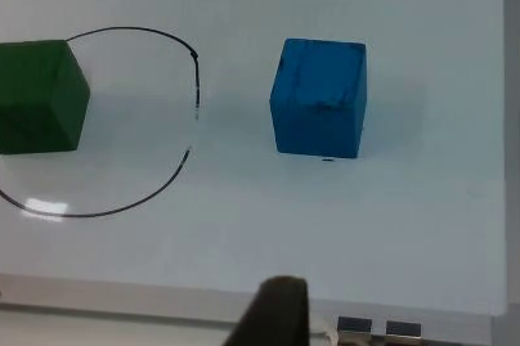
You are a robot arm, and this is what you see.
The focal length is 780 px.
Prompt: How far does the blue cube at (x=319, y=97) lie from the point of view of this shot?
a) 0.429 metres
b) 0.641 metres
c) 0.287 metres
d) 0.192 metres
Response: a

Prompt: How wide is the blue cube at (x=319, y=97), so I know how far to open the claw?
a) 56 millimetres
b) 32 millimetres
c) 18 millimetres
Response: a

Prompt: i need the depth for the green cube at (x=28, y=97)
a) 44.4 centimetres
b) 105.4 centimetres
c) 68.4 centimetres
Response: a

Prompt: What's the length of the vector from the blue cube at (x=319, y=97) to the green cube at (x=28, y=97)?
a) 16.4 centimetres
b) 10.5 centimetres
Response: a

